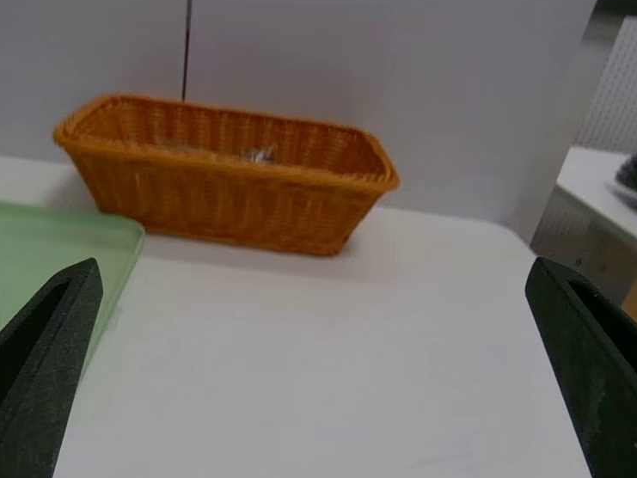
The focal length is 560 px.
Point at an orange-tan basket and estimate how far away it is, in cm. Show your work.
Position in the image: (158, 151)
Endpoints: (67, 152), (378, 197)
Size in the image = √((378 − 67)² + (197 − 152)²) = 314 px
Physical size ≈ 25.6 cm
Depth = focal length × physical size / size in the image = 560 × 25.6 / 314 = 45.7 cm
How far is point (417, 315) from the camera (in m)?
0.45
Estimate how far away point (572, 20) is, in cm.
56.6
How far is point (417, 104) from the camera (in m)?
0.61
